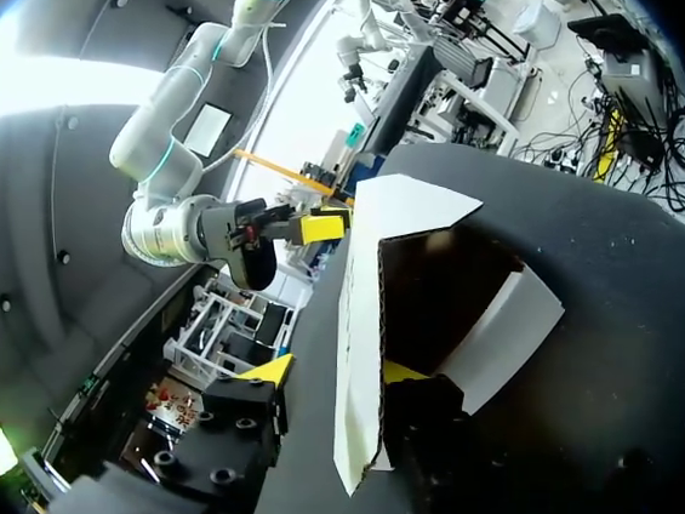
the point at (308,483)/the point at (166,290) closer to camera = point at (308,483)
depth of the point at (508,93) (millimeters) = 1125
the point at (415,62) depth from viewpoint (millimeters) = 1049
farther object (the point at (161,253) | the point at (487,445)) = point at (161,253)
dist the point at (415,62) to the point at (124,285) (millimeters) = 4098
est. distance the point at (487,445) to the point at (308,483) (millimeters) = 256
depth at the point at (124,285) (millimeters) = 2646
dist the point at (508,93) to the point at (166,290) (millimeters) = 5033
